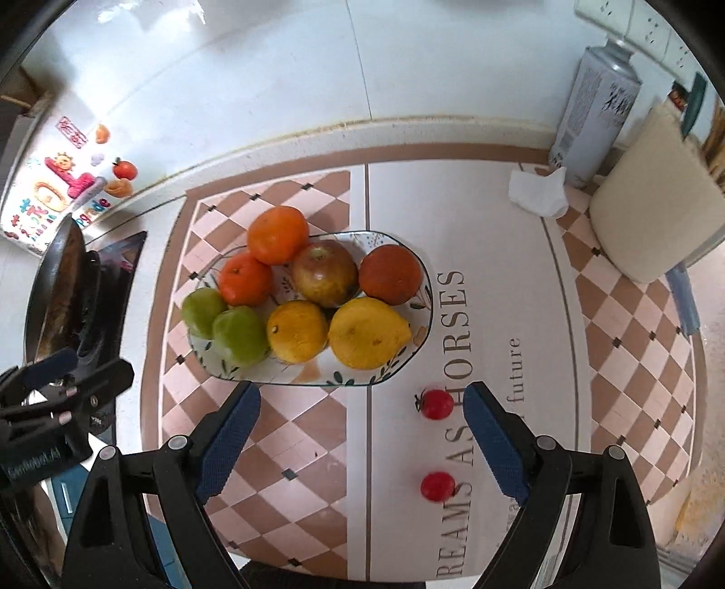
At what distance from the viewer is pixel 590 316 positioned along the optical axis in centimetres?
24.3

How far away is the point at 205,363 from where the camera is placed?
0.27 metres

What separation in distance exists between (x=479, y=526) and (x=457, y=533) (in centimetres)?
2.3

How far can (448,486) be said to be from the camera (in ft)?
0.67

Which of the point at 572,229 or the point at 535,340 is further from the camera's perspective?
the point at 572,229

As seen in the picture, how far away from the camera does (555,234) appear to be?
280 millimetres

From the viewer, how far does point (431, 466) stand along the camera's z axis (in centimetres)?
23.1

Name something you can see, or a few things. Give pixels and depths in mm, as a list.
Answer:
- fruit plate (421, 290): 263 mm
- table (520, 254): 280 mm

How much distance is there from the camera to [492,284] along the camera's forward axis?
0.906 ft

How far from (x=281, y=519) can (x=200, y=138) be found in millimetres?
523

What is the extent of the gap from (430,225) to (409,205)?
0.04 meters

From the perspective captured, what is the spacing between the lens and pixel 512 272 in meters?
0.28

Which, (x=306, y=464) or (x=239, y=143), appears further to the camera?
(x=239, y=143)

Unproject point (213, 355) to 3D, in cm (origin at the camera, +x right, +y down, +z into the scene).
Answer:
(-16.7, 5.4, 28.3)

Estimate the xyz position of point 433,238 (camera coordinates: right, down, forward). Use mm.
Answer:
(83, -78, 303)

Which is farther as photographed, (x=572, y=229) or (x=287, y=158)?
(x=287, y=158)

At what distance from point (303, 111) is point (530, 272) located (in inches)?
13.86

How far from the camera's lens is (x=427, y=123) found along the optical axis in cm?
31.6
